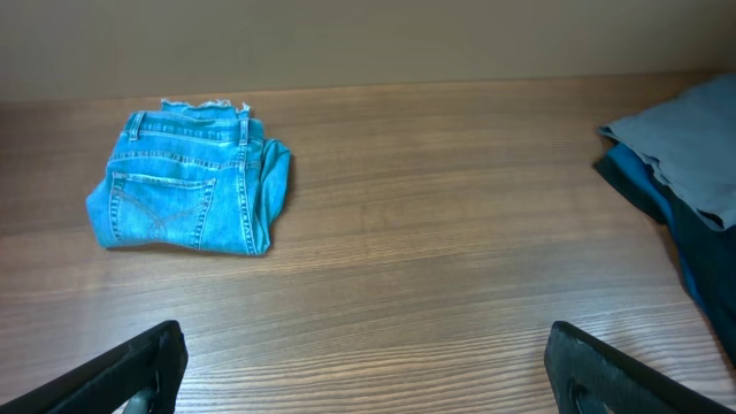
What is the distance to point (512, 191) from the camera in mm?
635

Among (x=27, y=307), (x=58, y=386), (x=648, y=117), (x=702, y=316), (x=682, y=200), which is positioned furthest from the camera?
(x=648, y=117)

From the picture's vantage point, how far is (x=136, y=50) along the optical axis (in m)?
0.60

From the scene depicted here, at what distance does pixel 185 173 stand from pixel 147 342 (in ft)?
1.71

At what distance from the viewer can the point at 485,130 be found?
70.3 cm

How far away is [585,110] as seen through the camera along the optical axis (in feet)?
2.47

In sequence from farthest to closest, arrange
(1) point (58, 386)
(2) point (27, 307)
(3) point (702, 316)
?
(3) point (702, 316) > (2) point (27, 307) > (1) point (58, 386)

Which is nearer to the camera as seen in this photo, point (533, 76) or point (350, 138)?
point (350, 138)

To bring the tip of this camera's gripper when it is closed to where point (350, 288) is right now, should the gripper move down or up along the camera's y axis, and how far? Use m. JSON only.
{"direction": "down", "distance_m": 0.078}

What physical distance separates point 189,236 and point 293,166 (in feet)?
0.66

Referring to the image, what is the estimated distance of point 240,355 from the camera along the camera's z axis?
0.47 m

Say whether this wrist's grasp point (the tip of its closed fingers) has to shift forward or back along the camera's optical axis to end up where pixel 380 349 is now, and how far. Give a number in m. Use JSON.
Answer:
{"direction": "forward", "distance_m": 0.392}

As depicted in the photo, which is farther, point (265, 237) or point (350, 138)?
point (350, 138)

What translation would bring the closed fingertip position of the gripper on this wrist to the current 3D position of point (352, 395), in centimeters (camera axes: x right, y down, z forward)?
(-1.9, 19.6, 36.2)

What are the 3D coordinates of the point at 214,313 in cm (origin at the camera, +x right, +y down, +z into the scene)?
(-20.5, 13.9, 49.3)

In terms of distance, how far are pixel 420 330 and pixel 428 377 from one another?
0.194 feet

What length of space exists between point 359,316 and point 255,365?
0.14 m

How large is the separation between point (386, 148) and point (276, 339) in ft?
1.19

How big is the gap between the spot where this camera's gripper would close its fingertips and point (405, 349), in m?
0.43

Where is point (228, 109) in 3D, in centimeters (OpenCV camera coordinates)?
(-23.4, -16.4, 61.9)

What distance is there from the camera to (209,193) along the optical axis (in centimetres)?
53.3

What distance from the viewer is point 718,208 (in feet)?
1.92

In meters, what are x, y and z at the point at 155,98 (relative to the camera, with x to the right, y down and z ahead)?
(-0.391, -0.202, 0.679)

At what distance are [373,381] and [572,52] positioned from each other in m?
0.72

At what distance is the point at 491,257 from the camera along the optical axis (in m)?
0.57

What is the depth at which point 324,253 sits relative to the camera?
0.55 meters
